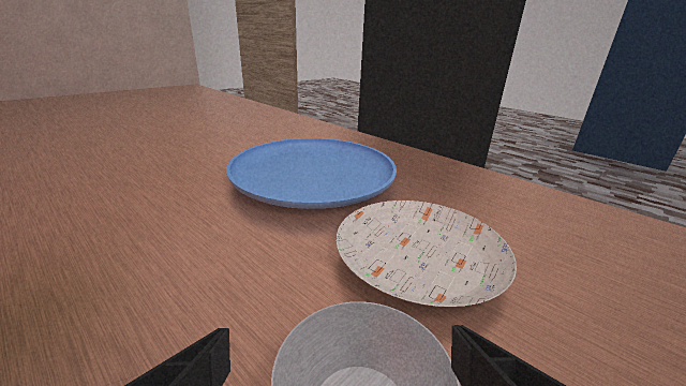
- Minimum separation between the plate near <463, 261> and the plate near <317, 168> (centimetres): 1.9 cm
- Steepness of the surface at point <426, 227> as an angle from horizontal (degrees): 2 deg
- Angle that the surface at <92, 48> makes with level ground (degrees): 90 deg
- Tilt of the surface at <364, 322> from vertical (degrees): 25 deg
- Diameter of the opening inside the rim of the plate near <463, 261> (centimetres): 16.1 cm
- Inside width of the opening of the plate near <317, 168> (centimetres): 23.0 cm
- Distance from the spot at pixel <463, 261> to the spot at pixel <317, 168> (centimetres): 26.1 cm
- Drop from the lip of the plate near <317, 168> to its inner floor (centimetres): 1.6 cm
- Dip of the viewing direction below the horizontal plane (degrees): 27 deg
